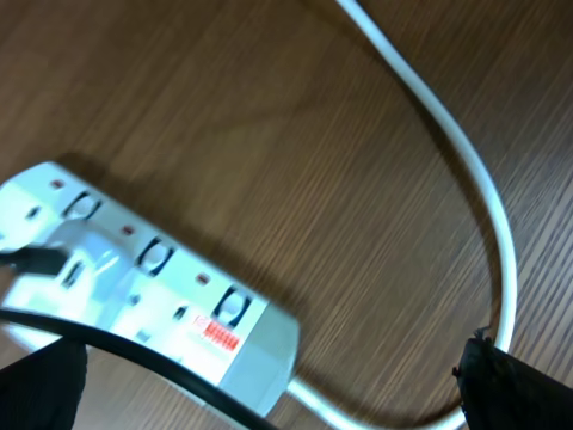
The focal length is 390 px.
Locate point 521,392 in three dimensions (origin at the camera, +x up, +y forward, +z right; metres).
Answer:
(-0.033, 0.074, 0.044)

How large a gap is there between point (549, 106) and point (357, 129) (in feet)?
0.41

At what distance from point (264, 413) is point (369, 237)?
0.12 metres

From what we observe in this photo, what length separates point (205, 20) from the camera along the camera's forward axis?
0.876 feet

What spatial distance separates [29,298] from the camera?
0.19 metres

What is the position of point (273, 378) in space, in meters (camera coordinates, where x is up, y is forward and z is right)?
(-0.090, 0.214, -0.007)

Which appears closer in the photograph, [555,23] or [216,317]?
[216,317]

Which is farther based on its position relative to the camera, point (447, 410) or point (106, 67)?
point (106, 67)

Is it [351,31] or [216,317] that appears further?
[351,31]

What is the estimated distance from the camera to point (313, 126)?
25.6cm

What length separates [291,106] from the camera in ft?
0.85

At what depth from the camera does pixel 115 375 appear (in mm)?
241

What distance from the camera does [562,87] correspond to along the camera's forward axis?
25.5 cm

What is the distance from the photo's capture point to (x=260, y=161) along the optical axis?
0.25 metres

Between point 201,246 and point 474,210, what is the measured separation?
0.574ft

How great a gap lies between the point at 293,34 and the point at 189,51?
0.238 feet

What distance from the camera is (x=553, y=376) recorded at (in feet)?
0.77
